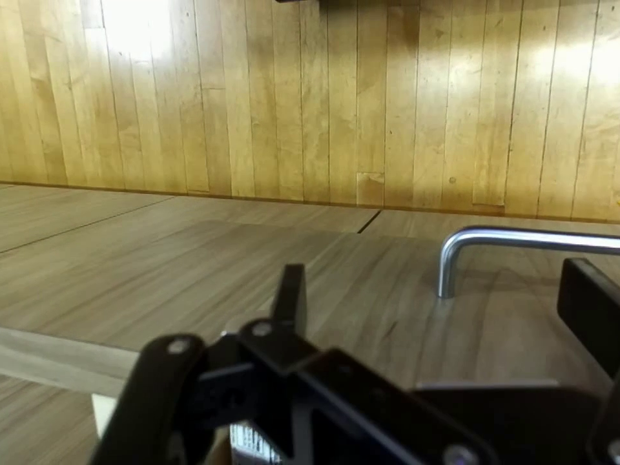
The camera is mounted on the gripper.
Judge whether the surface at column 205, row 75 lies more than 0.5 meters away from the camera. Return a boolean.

true

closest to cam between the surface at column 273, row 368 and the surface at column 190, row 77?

the surface at column 273, row 368

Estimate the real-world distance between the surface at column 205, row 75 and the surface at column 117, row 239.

roughly 0.460 meters

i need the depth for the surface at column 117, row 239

roughly 0.715 meters

